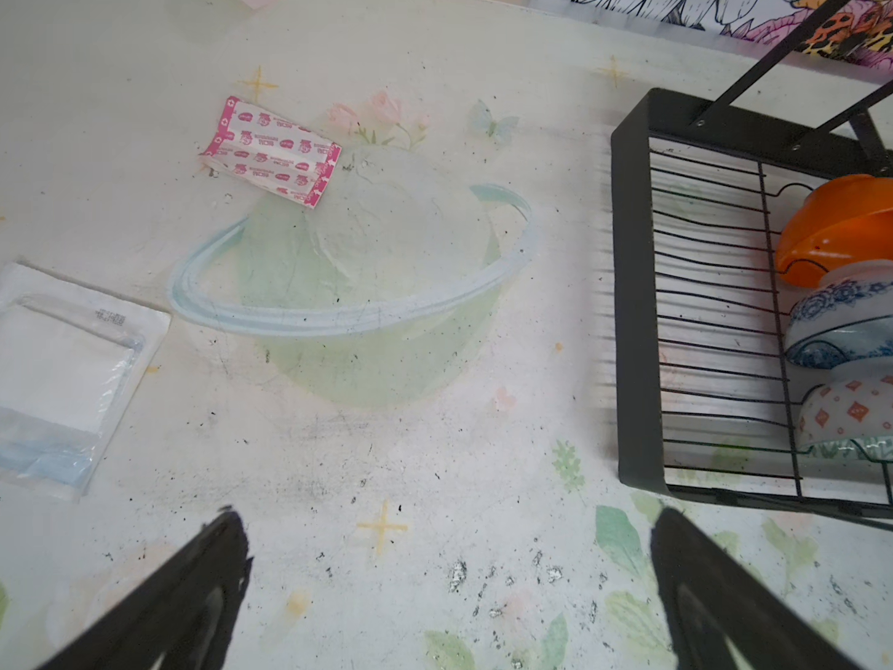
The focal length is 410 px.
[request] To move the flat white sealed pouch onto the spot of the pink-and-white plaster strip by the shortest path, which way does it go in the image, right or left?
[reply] right
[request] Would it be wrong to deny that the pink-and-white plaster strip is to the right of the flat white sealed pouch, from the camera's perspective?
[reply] yes
